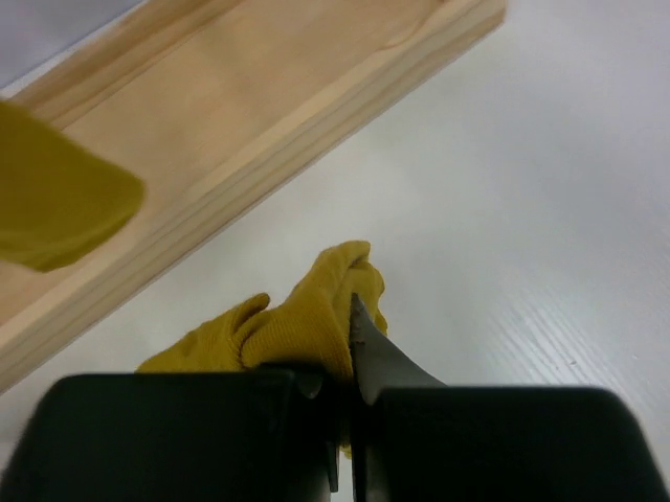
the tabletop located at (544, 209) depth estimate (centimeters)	30.6
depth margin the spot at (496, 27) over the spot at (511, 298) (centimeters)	7.9
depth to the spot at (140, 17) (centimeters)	40.0
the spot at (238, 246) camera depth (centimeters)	34.9
